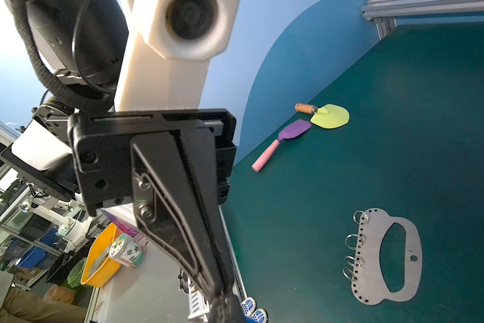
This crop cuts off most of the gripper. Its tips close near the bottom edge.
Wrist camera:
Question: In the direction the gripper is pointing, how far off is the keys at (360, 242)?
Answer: The keys at (360, 242) is 9.0 inches ahead.

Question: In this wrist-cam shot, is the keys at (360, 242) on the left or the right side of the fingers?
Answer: That's right.

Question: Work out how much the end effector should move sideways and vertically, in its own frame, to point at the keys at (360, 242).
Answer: Move the gripper 9.2 inches to the right and 7.0 inches down.

